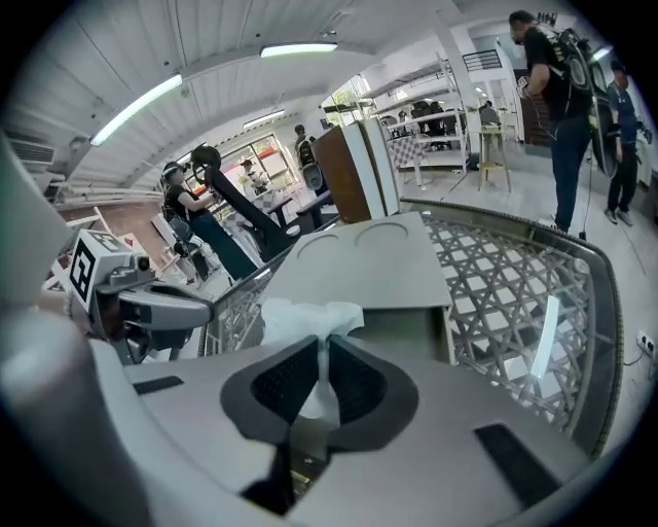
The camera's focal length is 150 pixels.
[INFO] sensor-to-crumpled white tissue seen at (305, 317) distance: 11.5 cm
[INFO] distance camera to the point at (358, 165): 25.3 cm
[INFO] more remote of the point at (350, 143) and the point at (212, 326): the point at (212, 326)
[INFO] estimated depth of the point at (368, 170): 26.7 cm
